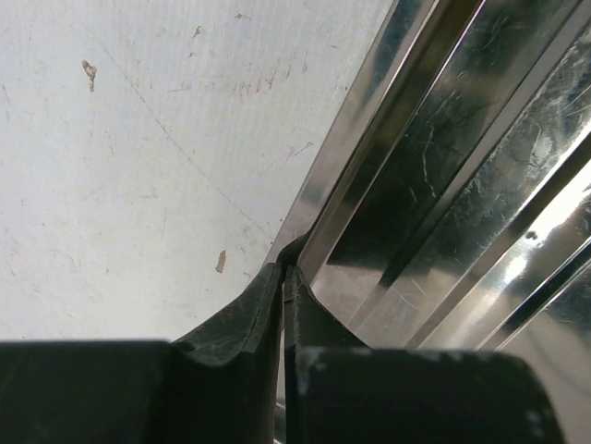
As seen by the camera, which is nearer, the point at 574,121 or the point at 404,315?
the point at 574,121

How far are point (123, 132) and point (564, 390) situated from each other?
195 millimetres

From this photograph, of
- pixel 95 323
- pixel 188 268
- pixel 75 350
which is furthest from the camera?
pixel 95 323

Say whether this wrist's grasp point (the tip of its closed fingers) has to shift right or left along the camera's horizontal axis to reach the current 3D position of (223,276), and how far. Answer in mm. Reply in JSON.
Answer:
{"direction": "left", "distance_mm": 28}

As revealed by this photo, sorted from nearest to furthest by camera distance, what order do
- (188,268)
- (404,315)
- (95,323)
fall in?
1. (404,315)
2. (188,268)
3. (95,323)

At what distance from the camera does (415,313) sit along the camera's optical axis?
149 millimetres

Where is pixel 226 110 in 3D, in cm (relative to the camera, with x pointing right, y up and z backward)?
(-2.5, 4.0, -14.5)

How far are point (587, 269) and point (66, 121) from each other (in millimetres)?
205

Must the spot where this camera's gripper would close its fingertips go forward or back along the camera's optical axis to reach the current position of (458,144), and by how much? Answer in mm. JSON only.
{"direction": "back", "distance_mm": 28}

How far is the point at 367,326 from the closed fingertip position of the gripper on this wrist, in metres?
0.040

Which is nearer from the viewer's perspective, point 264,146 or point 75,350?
point 75,350

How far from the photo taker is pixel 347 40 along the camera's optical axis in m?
0.122

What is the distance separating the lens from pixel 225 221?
166mm

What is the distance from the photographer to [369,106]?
0.410ft

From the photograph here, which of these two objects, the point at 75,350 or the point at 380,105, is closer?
the point at 75,350

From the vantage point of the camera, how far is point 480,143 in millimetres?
119

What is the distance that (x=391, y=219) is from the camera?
0.138m

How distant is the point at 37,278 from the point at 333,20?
0.706 feet

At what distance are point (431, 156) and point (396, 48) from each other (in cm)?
3.4

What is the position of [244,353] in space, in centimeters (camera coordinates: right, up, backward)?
(-0.9, -2.3, -6.9)

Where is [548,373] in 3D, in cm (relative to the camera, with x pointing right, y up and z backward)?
(8.9, -5.3, -13.8)

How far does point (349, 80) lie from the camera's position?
126 mm

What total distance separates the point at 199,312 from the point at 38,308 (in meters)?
0.121

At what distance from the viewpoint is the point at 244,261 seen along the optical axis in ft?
0.559

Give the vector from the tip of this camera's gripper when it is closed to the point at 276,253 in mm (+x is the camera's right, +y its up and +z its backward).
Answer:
(-3, 6, -6)

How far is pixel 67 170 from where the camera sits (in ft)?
0.610

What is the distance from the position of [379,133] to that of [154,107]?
8.7cm
